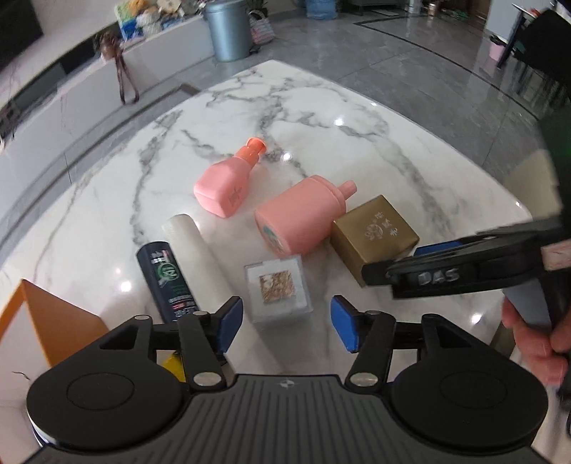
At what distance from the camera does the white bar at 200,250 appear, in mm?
about 205 millimeters
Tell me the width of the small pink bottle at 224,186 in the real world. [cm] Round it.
about 4 centimeters
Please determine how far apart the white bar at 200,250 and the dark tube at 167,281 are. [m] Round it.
about 0.05 meters
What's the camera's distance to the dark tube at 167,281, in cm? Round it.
about 21 centimeters
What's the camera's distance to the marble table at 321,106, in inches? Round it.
about 15 inches
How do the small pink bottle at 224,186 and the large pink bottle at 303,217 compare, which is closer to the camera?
the large pink bottle
